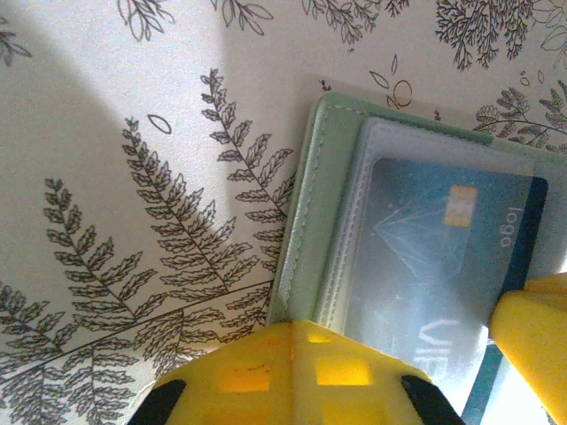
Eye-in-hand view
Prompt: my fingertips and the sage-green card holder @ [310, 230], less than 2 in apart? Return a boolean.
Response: true

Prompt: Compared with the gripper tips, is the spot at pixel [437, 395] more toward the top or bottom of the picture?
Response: bottom

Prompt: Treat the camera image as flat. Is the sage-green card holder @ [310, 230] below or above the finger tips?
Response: above

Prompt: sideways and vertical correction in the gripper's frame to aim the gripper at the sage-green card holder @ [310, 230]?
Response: right: 0.2 in, up: 1.1 in

